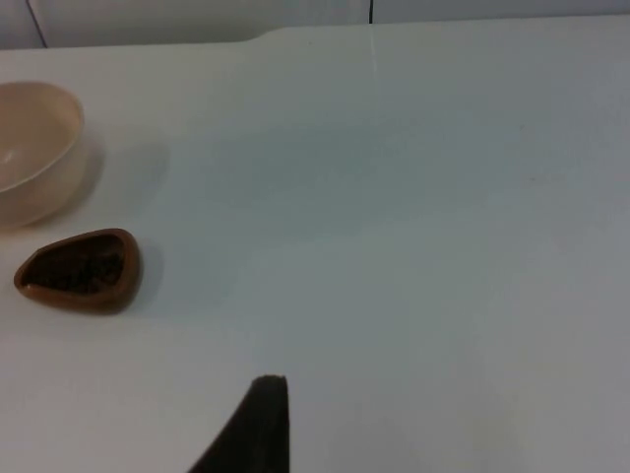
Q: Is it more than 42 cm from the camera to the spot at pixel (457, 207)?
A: yes
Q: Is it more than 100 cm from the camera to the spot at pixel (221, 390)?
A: no
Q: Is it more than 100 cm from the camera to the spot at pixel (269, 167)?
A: no
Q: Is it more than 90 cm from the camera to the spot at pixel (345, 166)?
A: no
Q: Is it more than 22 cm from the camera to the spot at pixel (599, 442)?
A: yes
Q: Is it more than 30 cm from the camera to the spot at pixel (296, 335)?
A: yes
